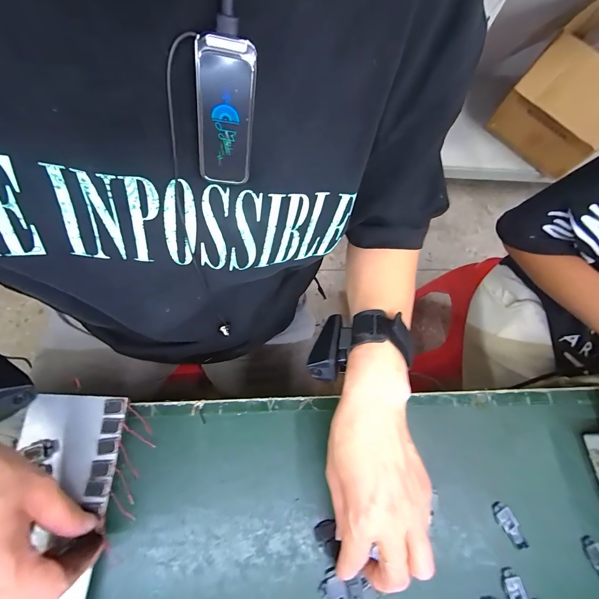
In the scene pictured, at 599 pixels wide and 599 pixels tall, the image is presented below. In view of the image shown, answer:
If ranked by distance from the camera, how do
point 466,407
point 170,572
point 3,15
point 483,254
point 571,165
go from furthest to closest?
point 483,254
point 571,165
point 466,407
point 170,572
point 3,15

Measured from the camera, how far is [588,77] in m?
0.83

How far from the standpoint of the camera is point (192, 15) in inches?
4.96

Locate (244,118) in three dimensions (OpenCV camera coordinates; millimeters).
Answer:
(-28, -91, 152)

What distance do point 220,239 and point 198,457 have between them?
206mm

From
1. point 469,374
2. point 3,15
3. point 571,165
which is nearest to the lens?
point 3,15

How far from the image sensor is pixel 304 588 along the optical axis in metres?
0.26

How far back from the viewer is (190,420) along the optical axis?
292 millimetres

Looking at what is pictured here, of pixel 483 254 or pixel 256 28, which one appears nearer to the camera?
pixel 256 28

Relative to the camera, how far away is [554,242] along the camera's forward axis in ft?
1.45

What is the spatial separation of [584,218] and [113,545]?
2.018ft

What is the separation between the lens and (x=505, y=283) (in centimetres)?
57.6

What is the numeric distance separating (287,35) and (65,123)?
113 mm

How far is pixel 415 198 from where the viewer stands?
277mm

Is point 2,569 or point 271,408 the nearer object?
point 2,569

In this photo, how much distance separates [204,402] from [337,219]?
0.21 metres

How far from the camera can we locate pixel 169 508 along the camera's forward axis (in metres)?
0.26

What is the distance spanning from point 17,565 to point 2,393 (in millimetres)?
108

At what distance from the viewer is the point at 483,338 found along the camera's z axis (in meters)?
0.58

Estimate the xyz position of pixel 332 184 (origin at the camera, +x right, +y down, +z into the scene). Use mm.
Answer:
(23, -79, 207)

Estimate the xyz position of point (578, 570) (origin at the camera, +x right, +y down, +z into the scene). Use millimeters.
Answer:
(259, 251, 279)

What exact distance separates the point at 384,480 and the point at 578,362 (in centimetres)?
47.3
